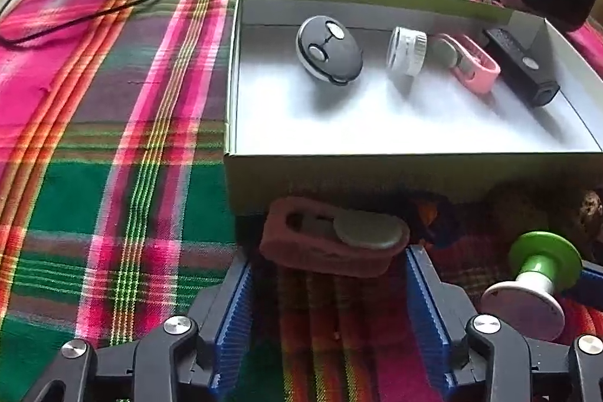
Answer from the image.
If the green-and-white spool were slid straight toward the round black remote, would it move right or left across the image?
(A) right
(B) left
(B)
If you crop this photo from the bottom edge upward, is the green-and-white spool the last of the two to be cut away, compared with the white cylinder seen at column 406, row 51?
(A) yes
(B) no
(B)
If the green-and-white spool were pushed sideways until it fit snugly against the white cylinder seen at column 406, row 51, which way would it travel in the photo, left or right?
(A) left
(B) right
(A)
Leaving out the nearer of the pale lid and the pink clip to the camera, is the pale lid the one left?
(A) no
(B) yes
(A)
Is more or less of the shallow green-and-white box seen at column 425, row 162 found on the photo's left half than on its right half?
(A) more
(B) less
(B)
